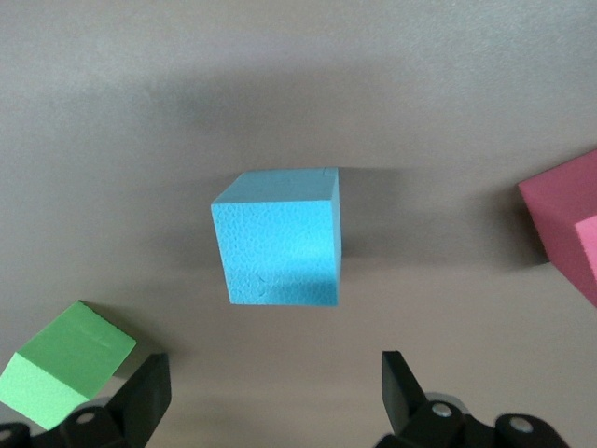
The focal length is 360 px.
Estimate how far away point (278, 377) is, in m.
0.296
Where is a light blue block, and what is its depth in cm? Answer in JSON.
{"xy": [280, 239], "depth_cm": 17.2}
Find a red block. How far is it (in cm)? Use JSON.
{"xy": [560, 219], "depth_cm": 16.7}
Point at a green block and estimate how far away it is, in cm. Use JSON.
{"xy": [64, 363], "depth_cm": 25.7}
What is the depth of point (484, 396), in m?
0.275
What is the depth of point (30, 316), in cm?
30.9
